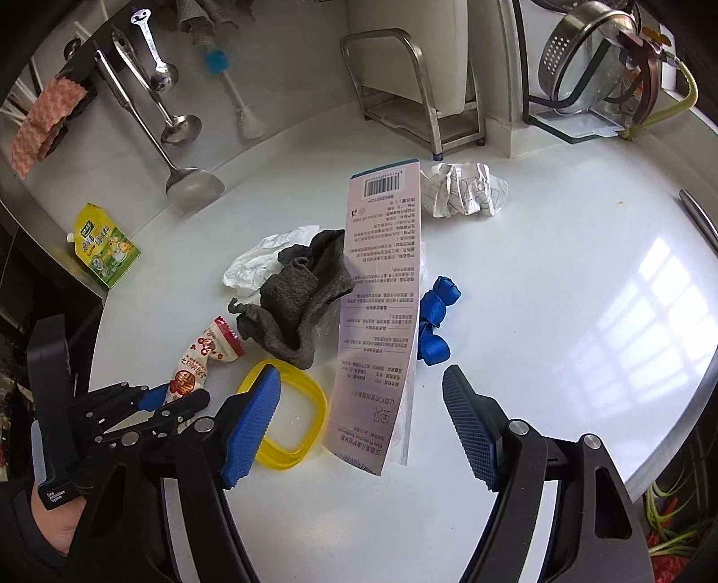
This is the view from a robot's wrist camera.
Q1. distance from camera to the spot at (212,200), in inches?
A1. ~16.3 in

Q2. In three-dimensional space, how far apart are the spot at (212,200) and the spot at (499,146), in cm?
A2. ~46.0 cm

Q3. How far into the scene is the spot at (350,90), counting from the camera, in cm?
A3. ~37.4 cm

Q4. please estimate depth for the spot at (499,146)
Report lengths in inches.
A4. ~10.6 in

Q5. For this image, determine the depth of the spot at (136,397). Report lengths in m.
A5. ~0.170 m

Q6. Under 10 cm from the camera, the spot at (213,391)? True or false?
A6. False

